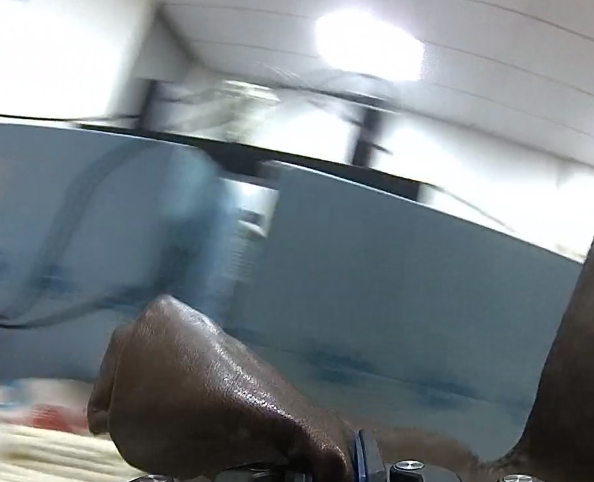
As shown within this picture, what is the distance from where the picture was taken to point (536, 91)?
117.90 inches

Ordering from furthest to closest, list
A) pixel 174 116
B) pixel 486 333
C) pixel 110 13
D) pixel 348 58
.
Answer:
1. pixel 348 58
2. pixel 110 13
3. pixel 174 116
4. pixel 486 333

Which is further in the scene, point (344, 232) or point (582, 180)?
point (582, 180)

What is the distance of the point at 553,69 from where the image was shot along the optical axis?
265.5 cm

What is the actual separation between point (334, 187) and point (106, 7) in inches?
120.90

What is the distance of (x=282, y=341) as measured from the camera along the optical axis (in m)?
0.359

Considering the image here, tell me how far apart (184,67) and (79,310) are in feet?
12.967

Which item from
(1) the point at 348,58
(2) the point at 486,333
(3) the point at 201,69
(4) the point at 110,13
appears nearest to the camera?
(2) the point at 486,333

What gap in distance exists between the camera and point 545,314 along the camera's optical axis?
1.221 ft

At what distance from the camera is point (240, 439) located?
3.95 inches

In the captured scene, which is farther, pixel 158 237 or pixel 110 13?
pixel 110 13

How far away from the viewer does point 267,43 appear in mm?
3574

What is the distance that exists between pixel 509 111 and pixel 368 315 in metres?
3.605

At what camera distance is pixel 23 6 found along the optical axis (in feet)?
6.954

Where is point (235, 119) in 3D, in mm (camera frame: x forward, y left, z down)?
(477, 61, -120)

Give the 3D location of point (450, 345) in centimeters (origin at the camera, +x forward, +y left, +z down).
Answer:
(36.4, -11.7, 7.8)

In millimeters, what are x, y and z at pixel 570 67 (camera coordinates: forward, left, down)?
(2557, -1589, -1113)

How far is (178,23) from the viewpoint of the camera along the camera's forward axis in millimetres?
3494

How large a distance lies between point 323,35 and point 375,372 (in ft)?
10.661

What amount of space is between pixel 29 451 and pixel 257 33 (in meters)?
3.573

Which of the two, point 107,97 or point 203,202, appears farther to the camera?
point 107,97

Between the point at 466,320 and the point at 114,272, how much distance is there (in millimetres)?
281

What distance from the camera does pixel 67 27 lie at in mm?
2508
